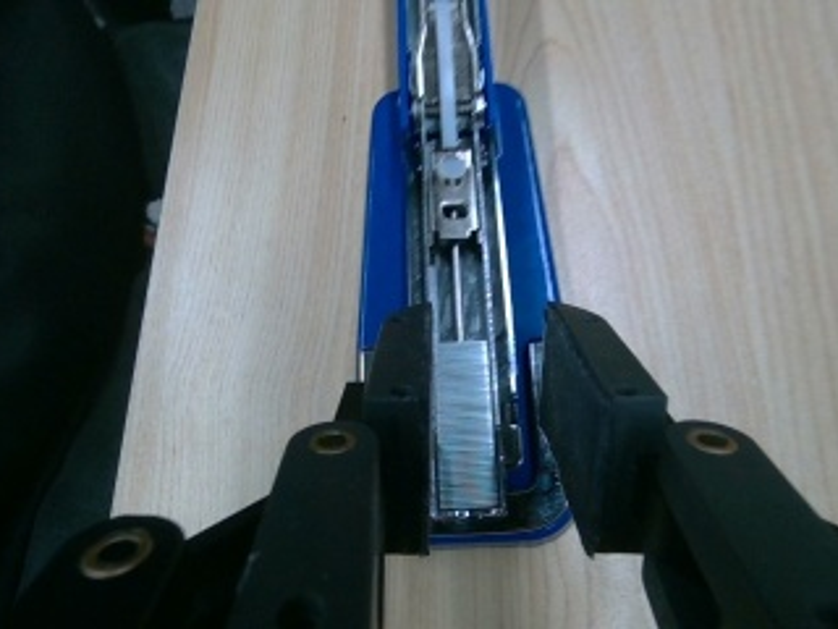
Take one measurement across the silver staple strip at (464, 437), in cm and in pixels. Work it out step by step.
Actual size ≈ 3.6 cm
Edge pixels: (459, 340), (468, 508)
Size in pixels = sqrt((468 - 459)^2 + (508 - 340)^2) = 168 px
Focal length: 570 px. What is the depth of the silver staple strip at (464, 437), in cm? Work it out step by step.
Depth = focal length * actual size / size in pixels = 570 * 3.6 / 168 = 12.2 cm
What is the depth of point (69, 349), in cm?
21.1
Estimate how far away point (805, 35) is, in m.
0.185
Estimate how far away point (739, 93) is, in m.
0.181
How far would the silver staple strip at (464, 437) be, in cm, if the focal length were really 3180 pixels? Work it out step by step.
Depth = focal length * actual size / size in pixels = 3180 * 3.6 / 168 = 68.1 cm
